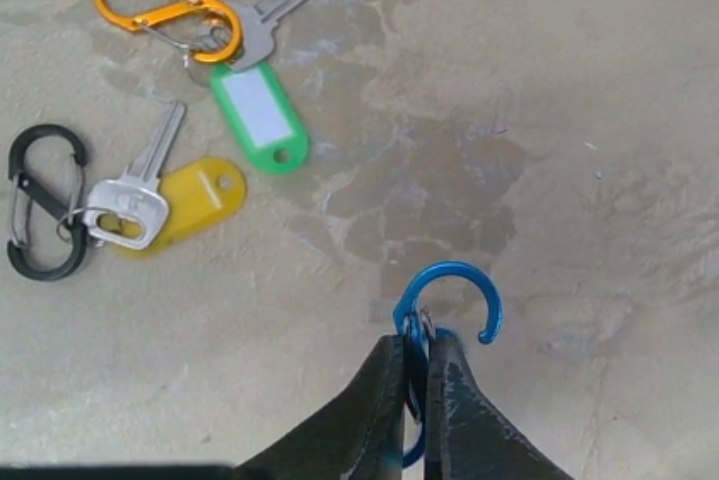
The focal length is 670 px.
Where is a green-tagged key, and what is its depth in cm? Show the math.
Location: (250, 96)
Opposite edges: (238, 73), (290, 171)
Span in pixels = sqrt((290 - 238)**2 + (171 - 73)**2) = 111 px
Real span ~ 4.1 cm
Depth = focal length * real span / span in pixels = 670 * 4.1 / 111 = 24.7 cm
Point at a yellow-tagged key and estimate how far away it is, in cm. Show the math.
Location: (204, 192)
Opposite edges: (162, 178), (190, 234)
Span in pixels = sqrt((190 - 162)**2 + (234 - 178)**2) = 63 px
Real span ~ 2.1 cm
Depth = focal length * real span / span in pixels = 670 * 2.1 / 63 = 22.3 cm
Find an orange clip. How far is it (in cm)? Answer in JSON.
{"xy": [188, 4], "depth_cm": 22.9}
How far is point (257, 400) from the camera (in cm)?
23.1
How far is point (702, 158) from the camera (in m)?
0.30
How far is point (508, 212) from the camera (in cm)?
26.7
